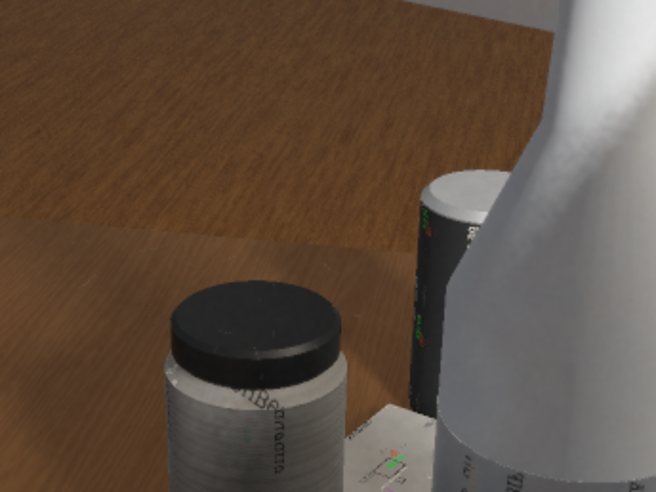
Input: How far is point (178,273) from where the picture was taken?
Output: 82.6 cm
Input: From the camera, how far is the bottle @ (569,420)?
Output: 33.9 cm
Input: Need depth of point (449,195) from the camera.
Output: 62.1 cm
Input: Could you estimate how far the jar @ (246,430) is from the camera?
Output: 43.2 cm
Input: What is the distance between the camera and point (630,231)?
Output: 33.2 cm
Input: Find the depth of point (2,340).
Output: 73.5 cm
